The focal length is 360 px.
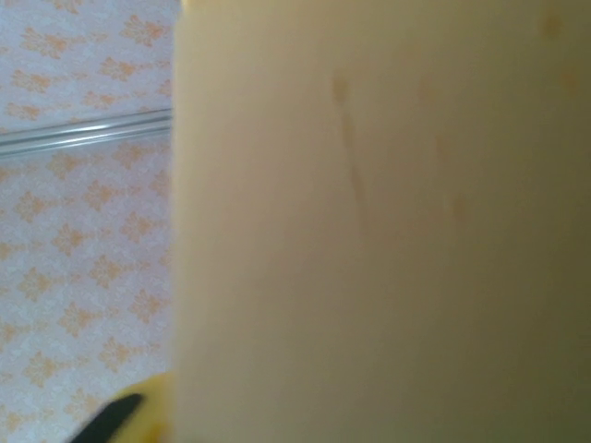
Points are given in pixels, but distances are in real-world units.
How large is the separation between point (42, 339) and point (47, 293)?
0.252 ft

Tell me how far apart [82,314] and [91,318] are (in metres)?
0.018

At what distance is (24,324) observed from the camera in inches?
24.01

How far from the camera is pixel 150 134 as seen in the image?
676 mm

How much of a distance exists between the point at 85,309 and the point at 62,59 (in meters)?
0.400

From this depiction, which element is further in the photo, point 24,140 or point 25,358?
point 24,140

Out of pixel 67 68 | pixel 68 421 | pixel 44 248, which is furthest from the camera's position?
pixel 44 248

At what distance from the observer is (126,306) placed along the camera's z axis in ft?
2.050

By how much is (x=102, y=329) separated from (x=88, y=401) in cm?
11.5

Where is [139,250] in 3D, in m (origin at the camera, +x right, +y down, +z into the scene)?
(-0.286, 0.058, 0.645)

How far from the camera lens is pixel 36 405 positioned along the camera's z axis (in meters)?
0.587

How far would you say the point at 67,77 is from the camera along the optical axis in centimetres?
52.8

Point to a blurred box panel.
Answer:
[388, 231]

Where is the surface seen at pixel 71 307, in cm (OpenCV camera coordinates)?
(-39.4, 15.5, 61.9)

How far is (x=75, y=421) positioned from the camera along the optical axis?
58.5 centimetres

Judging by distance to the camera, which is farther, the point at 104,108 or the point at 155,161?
the point at 155,161

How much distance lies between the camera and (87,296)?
624mm

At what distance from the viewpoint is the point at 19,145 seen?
64.6cm
